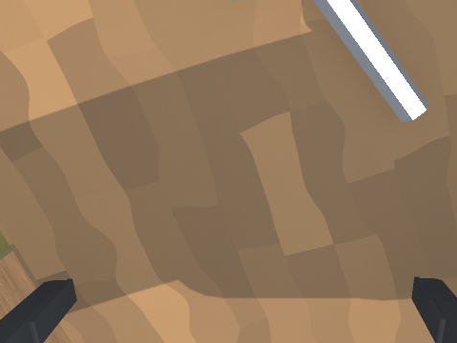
Is the hex key located at the right of the gripper, in this picture? True or false?
Answer: true
Where is the surface at [324, 232] left-right relative to the gripper fingers, and how far?
Answer: 0.9 inches to the right to line up with the surface at [324, 232].
displacement to the surface at [13, 136], fingertip origin, gripper axes
Answer: Estimate: 2.4 inches to the left, 1.7 inches up and 0.3 inches forward.
Tell me the up/down offset of the surface at [324, 232] relative to the end effector's line of sight in the wrist image.
Answer: Target offset 0.5 inches up.
